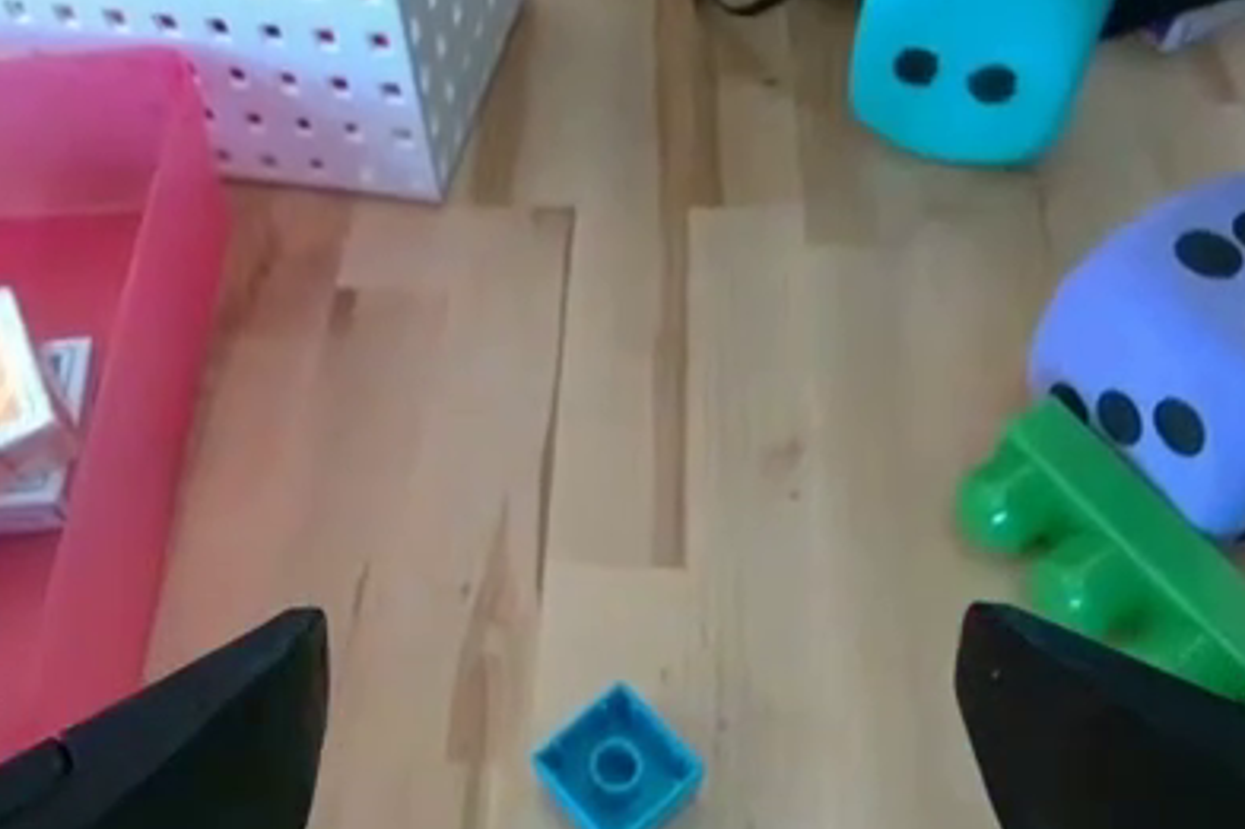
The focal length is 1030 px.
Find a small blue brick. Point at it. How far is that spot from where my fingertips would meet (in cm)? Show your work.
Where the fingertips would meet: at (653, 646), depth ≈ 11.0 cm
Small blue brick: at (614, 767), depth ≈ 26.9 cm
Forward = object depth - fingertip depth = 26.9 - 11.0 = 15.9 cm
Right of the fingertips ≈ 0.5 cm
Down from the fingertips ≈ 5.9 cm
Total distance = sqrt(forward^2 + right^2 + down^2) = sqrt(15.9^2 + 0.5^2 + 5.9^2) = 17.0 cm
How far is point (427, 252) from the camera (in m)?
0.392
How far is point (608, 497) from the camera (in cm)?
33.0
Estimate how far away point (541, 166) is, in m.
0.414
